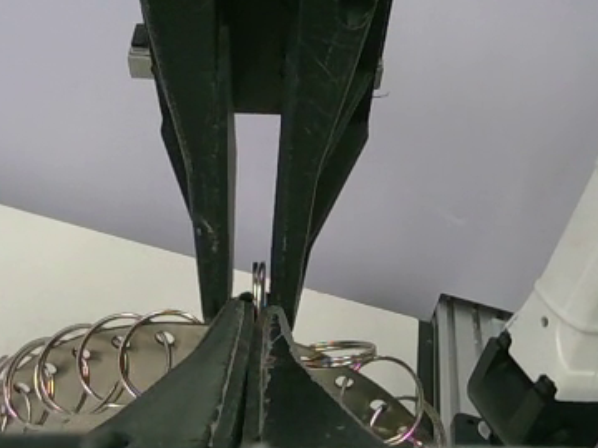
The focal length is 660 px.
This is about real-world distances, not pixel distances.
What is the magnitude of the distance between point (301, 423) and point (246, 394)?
0.049ft

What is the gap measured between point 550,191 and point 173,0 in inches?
24.63

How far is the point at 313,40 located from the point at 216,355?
7.7cm

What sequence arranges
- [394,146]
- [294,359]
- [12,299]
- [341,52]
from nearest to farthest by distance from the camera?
[294,359] → [341,52] → [12,299] → [394,146]

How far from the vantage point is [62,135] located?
771mm

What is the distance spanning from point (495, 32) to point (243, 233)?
0.350 meters

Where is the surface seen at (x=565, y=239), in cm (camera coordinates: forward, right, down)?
(41.0, 16.5, 1.0)

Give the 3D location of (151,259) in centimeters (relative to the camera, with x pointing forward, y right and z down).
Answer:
(72.7, -16.5, 4.0)

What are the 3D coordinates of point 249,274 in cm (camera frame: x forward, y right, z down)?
(78.9, -5.9, 6.1)

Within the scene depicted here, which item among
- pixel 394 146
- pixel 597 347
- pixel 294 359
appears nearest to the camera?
pixel 294 359

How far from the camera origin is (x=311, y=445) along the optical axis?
0.239ft

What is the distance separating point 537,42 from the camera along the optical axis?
638mm

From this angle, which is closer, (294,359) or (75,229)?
(294,359)

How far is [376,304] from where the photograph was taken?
78.8cm

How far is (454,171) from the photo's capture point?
0.705 metres

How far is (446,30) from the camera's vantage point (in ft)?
2.123

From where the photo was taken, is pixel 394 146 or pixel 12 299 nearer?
pixel 12 299

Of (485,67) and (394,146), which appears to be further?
(394,146)

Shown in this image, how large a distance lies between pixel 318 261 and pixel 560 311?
401 millimetres

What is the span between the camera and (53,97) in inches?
29.62

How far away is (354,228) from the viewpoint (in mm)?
753

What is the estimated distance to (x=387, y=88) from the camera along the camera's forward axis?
678 millimetres

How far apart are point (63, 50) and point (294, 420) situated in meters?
0.732
